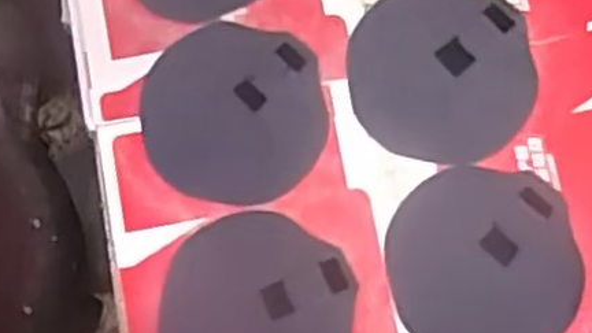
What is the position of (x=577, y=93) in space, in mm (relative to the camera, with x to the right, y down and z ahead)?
(225, -58, 742)

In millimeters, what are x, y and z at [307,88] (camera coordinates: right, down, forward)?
(9, -62, 742)

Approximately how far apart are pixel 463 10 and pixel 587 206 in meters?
0.184

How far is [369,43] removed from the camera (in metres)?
0.745

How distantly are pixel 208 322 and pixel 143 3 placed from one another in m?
0.267

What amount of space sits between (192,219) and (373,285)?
151mm

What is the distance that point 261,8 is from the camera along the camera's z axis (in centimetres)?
76.5

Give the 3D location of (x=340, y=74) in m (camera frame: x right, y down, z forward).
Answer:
(0.036, -0.074, 0.745)

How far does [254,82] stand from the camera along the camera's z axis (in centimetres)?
74.4

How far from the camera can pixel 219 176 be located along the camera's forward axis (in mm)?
738

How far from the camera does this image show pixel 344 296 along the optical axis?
719mm

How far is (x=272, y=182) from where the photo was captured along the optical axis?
0.734 m

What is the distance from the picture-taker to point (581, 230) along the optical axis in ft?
2.373

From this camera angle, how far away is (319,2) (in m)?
0.763

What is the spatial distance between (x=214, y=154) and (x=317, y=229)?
0.102m

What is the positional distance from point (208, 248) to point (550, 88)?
0.301 m

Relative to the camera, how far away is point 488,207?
2.390 ft

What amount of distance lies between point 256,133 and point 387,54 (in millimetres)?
123
